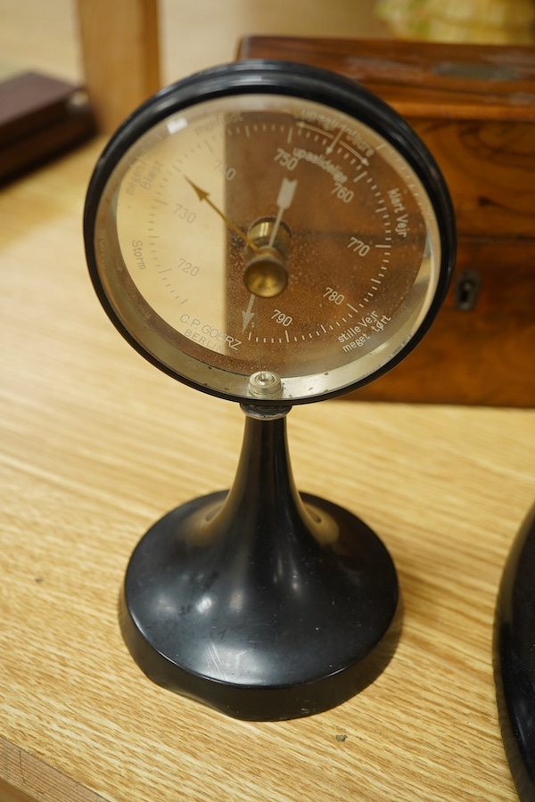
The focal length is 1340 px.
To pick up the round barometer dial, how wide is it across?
About 10.9 cm, judging by the image.
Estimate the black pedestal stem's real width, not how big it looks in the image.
Approximately 9.4 cm.
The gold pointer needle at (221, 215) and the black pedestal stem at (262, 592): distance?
That's roughly 13.6 cm.
